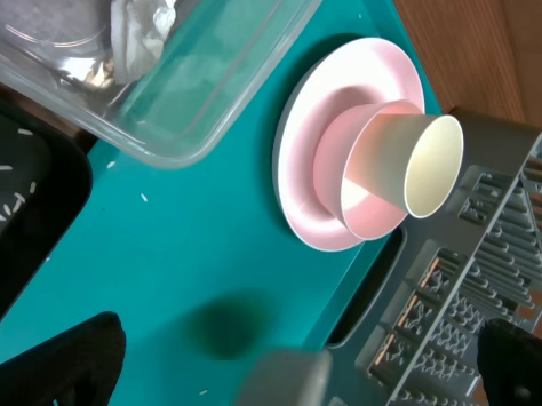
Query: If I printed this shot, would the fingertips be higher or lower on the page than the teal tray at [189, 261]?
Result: Lower.
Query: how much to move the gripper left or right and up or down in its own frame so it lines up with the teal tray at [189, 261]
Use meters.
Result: 0.082 meters left, 0.087 meters down.
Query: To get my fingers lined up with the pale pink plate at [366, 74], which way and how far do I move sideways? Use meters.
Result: 0.053 meters right.
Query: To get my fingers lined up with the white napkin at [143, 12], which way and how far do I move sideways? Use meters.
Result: 0.071 meters left.
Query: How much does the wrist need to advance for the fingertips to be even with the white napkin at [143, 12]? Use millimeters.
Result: 116 millimeters.
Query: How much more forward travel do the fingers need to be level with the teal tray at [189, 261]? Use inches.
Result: 6.0 inches.
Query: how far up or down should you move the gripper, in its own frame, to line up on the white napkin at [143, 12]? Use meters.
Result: 0.075 meters up.
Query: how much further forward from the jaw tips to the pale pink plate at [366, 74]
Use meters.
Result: 0.252 meters.
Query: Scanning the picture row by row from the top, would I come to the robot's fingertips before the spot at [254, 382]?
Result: Yes.
